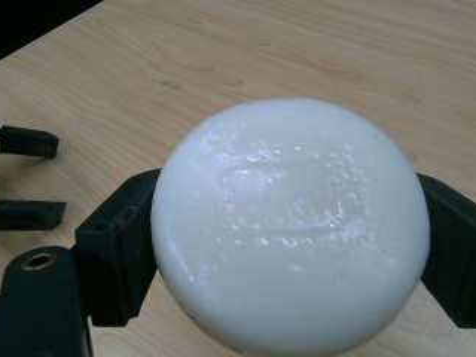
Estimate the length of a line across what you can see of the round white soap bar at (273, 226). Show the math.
Actual span: about 6.2 cm
Opposite edges: (152, 226), (427, 226)
Span in the image = 427 - 152 = 275 px
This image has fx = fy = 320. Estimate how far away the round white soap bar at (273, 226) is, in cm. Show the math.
Depth = focal length * actual span / span in the image = 320 * 6.2 / 275 = 7.2 cm
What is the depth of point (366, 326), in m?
0.064
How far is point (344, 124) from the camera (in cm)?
8.1
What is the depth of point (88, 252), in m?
0.066
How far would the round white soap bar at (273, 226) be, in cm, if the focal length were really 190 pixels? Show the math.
Depth = focal length * actual span / span in the image = 190 * 6.2 / 275 = 4.3 cm
